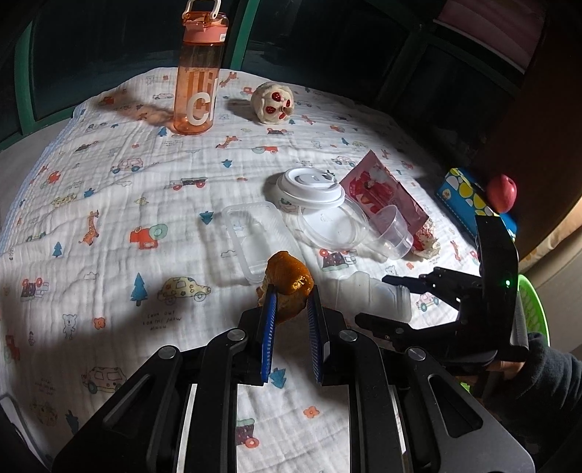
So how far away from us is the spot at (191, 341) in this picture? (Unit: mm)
About 161 mm from the camera.
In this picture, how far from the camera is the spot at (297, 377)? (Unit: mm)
About 166 mm from the camera.
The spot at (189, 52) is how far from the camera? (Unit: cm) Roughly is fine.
About 22 cm from the camera.
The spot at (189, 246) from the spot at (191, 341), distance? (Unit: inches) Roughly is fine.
About 4 in.
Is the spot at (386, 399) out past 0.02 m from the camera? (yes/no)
Yes
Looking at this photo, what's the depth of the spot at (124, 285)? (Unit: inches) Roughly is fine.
Its depth is about 7 in.
